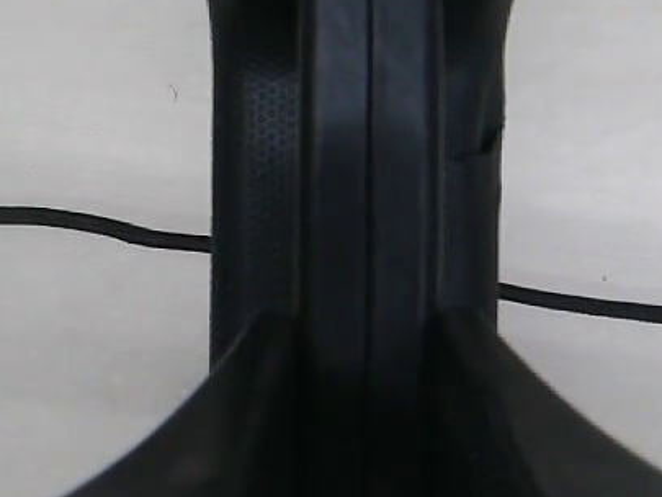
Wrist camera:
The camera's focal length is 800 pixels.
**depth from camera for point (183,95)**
About 13.3 inches from the camera.

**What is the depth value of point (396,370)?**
It's about 3.7 inches away.

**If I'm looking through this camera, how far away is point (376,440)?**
Estimated at 4.2 inches.

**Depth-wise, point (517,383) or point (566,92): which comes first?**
Point (517,383) is closest.

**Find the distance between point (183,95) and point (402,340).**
10.0 inches

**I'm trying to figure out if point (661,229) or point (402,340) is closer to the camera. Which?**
Point (402,340) is closer.

